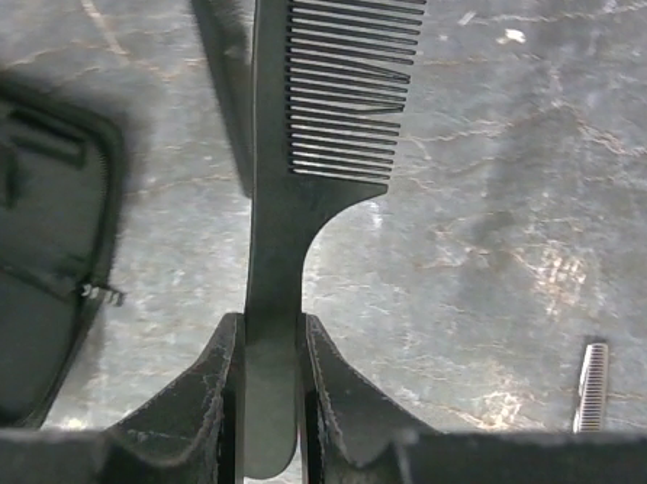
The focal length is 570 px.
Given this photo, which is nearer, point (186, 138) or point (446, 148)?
point (446, 148)

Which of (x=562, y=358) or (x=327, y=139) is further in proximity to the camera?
(x=562, y=358)

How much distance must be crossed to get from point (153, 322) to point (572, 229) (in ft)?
0.785

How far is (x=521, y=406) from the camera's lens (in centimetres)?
29.2

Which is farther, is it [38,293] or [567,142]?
[38,293]

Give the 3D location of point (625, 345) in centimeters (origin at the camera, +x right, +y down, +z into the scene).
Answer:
(14.1, 4.9, 27.5)

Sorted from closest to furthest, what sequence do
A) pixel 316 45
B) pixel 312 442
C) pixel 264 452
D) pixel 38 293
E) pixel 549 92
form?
pixel 312 442, pixel 316 45, pixel 264 452, pixel 549 92, pixel 38 293

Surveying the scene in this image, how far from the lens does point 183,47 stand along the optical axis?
12.29 inches

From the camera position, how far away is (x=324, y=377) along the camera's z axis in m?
0.100

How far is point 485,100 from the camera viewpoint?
0.275 m

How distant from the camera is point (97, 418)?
1.206 feet

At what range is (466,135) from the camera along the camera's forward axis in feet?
0.918

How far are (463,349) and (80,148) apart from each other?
0.776 ft

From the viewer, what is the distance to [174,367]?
0.345m

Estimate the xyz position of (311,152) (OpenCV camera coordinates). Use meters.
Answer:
(-0.003, -0.021, 0.133)

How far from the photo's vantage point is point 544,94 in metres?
0.268

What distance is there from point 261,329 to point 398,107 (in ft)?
0.214

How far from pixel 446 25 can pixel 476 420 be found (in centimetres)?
19.9

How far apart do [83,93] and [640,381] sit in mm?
338

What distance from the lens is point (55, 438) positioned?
3.3 cm

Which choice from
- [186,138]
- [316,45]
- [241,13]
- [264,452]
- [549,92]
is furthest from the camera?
[186,138]

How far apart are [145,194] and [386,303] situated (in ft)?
0.507

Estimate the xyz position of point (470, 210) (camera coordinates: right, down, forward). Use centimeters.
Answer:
(7.2, -1.5, 28.4)
